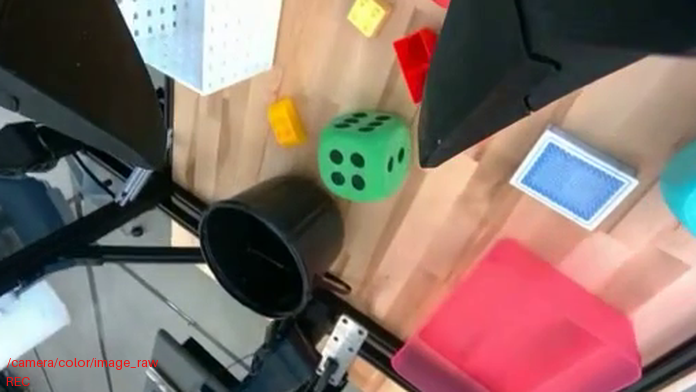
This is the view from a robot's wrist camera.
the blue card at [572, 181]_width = 91 mm
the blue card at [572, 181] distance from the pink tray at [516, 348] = 257 mm
